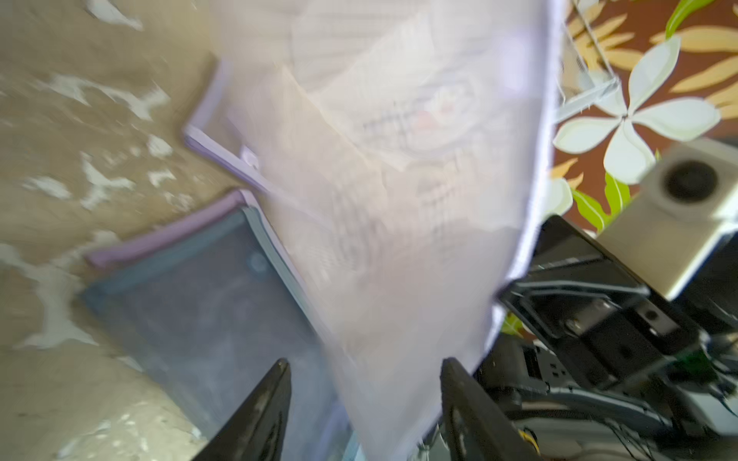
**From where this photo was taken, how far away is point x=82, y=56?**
Depth: 16.5 cm.

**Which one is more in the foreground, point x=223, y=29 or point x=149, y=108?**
It's point x=149, y=108.

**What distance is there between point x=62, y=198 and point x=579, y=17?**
Somewhere around 78.6 cm.

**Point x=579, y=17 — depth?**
I'd say 51.0 cm.

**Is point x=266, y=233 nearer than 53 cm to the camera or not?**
Yes.

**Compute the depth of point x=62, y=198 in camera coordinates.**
Point x=62, y=198 sits about 13.9 cm away.

